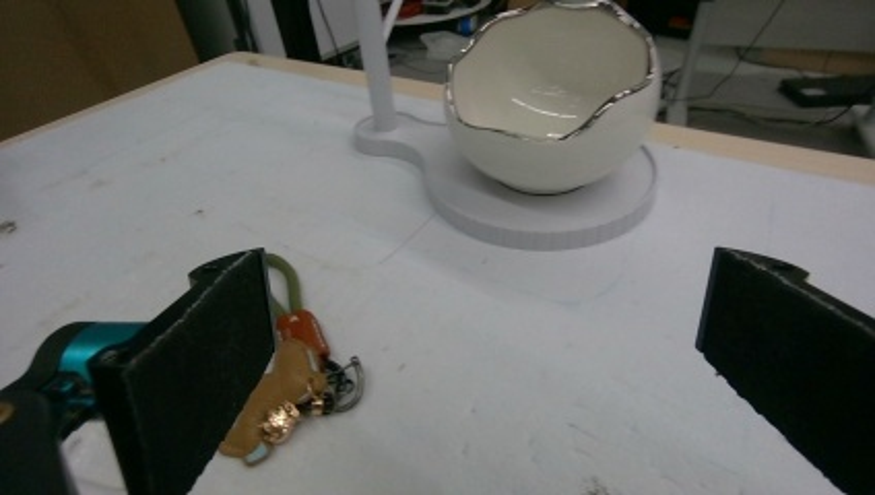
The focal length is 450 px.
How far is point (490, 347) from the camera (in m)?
0.232
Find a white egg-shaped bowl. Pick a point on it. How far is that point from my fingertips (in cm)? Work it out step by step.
Where the fingertips would meet: at (473, 272), depth ≈ 11.2 cm
White egg-shaped bowl: at (552, 91), depth ≈ 33.3 cm
Ahead = object depth - fingertip depth = 33.3 - 11.2 = 22.1 cm
Right of the fingertips ≈ 7.6 cm
Down from the fingertips ≈ -12.1 cm
Straight-line distance = √(ahead² + right² + down²) = √(22.1² + 7.6² + (-12.1)²) = 26.3 cm
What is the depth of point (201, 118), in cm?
48.2
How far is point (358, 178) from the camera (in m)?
0.366
